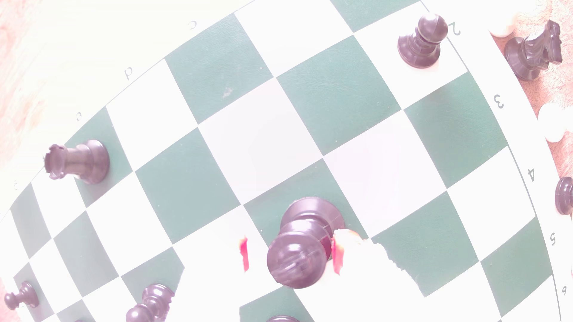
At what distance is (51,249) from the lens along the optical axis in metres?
0.156

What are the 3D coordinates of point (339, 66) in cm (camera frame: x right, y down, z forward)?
(1.5, -4.1, 14.3)

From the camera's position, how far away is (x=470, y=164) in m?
0.140

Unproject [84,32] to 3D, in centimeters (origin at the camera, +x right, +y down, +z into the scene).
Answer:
(-11.9, -7.5, 15.4)

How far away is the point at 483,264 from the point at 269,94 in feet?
0.389

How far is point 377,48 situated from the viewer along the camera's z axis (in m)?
0.142

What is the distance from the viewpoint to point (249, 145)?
0.146 m

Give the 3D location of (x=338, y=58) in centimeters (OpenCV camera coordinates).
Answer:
(1.5, -4.5, 14.3)

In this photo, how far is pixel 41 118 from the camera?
0.156 m

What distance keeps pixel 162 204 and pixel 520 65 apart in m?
0.173

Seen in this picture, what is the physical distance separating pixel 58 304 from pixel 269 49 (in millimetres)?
188

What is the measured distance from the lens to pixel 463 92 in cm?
14.0

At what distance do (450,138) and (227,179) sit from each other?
9.2 centimetres

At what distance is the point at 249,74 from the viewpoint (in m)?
0.146

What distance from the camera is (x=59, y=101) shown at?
15.5 centimetres

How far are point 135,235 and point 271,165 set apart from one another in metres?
0.072

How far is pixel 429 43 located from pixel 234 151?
87 mm

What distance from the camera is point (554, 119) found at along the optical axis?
0.442 ft
